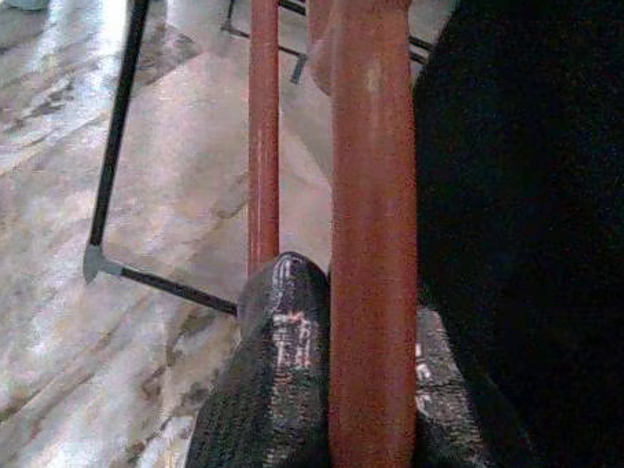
Does the camera see point column 30, row 109 at a greater distance than point column 287, row 259? Reply YES or NO.
Answer: YES
What's the depth of point column 237, row 387 in this frame?
Answer: 2.4 inches
distance from point column 92, row 18 to point column 30, row 109?
Answer: 10.7 inches
Find the distance between point column 92, row 18 and the camera.
Answer: 42.9 inches
Find the distance between point column 145, row 306 and the camera.
Answer: 31.1 inches
Checking: how far is point column 136, row 178 from my camera right now?
Answer: 36.0 inches
What's the range from the camera to point column 59, row 222?
Answer: 32.5 inches
Report the point-to-point distance between point column 237, row 387 and point column 287, row 259.
Answer: 0.8 inches
